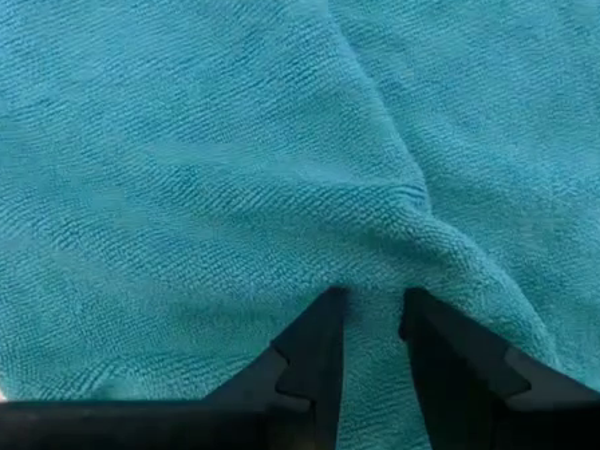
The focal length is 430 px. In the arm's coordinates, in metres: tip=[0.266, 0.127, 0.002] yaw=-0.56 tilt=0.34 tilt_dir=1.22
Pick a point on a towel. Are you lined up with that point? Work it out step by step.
Towel: at (367, 277)
Where the gripper would land: (377, 306)
Error right in the picture ~ -0.002 m
Error up in the picture ~ 0.007 m
Picture right, in the arm's axes = (cos(yaw), sin(yaw)) = (cos(-0.56), sin(-0.56)) = (0.847, -0.531)
Picture up, in the arm's axes = (-sin(yaw), cos(yaw)) = (0.531, 0.847)
Move = error right * picture right + error up * picture up = -0.002 * (0.847, -0.531) + 0.007 * (0.531, 0.847) = (0.002, 0.007) m
Target = tip + move = (0.266, 0.127) + (0.002, 0.007) = (0.268, 0.134) m
Distance to move = sqrt(0.002**2 + 0.007**2) = 0.007 m
Lined up (within 0.02 m)? 0.007 < 0.02, so yes
